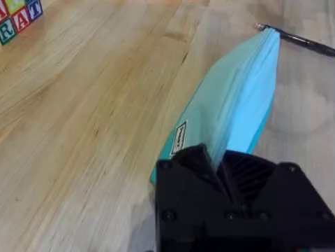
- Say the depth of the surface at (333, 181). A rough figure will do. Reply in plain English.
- I'd estimate 30 cm.
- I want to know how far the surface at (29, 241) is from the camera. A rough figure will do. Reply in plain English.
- Somewhere near 21 cm.
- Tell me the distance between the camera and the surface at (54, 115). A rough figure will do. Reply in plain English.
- About 28 cm.
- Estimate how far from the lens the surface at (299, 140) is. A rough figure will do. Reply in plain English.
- It's 32 cm away.
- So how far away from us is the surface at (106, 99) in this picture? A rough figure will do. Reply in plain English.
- 31 cm, roughly.
